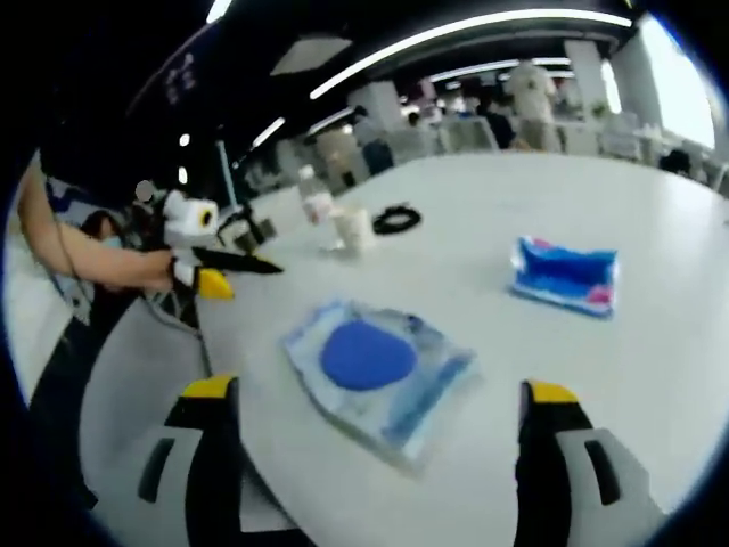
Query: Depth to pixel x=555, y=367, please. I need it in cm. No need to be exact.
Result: 15
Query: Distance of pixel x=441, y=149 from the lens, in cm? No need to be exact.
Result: 295
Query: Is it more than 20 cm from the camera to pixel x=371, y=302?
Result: Yes
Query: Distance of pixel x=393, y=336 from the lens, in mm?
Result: 236
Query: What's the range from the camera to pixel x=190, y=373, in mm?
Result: 292
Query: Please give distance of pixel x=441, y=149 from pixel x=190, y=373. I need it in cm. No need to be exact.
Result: 349
